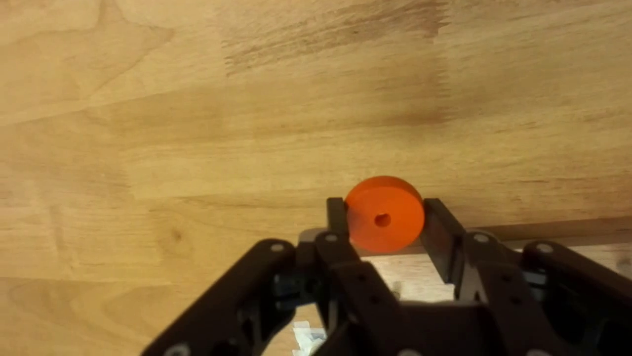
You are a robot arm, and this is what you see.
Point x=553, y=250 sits 11.6 centimetres from the camera.
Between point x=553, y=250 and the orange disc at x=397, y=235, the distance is 6.1 centimetres.
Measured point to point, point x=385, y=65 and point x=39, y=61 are 27.9 centimetres apart.
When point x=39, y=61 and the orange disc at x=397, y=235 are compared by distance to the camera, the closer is the orange disc at x=397, y=235.
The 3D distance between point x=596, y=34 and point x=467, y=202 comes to 9.8 centimetres.
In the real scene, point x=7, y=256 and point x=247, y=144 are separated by 33.2 centimetres, point to point.
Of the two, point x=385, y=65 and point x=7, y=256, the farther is point x=7, y=256.
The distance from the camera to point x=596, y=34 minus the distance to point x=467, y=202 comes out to -4.0 centimetres.
